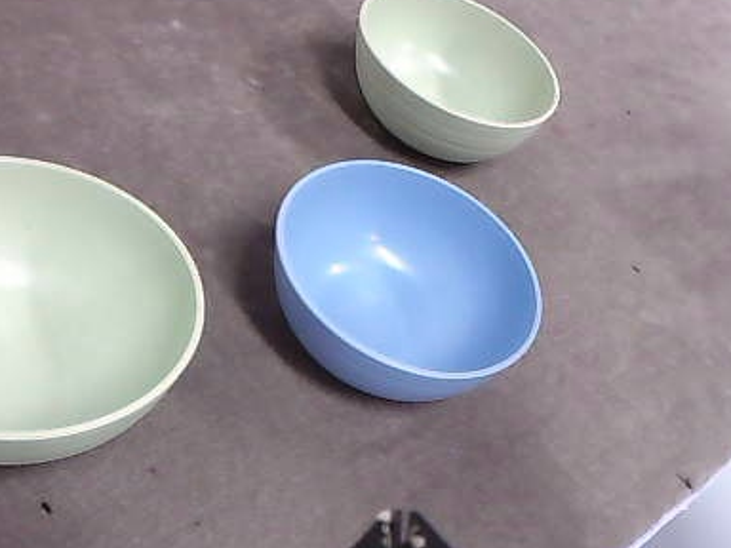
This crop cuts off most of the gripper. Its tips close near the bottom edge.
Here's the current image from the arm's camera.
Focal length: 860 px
Lateral shift needed to align the end effector with the blue ribbed bowl at (406, 278)? (Unit: centimeters) Tell me briefly.
=> 0.3 cm to the right.
Would lining up on the pale green bowl at (2, 305) mean heading right?
=> no
Advance the TCP 10 cm along its approach direction: would it remain short of the pale green bowl at (2, 305)?
=> yes
